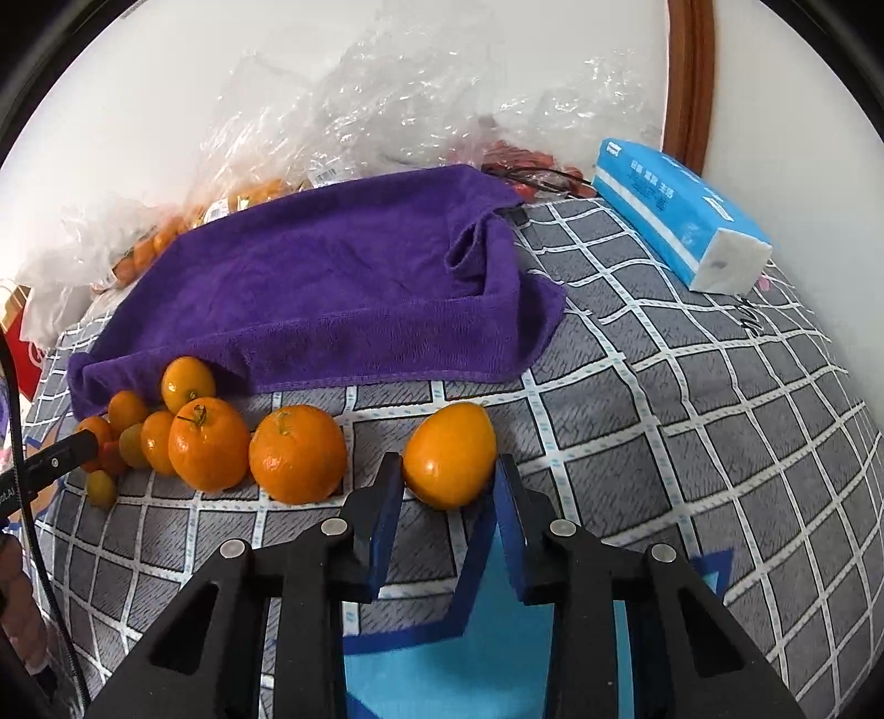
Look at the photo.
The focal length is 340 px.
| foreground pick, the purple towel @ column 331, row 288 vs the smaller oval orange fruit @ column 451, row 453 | smaller oval orange fruit |
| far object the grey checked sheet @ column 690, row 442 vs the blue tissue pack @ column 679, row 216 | blue tissue pack |
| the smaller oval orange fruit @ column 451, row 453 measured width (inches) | 1.4 |
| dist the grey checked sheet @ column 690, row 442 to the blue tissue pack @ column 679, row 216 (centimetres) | 15.4 |
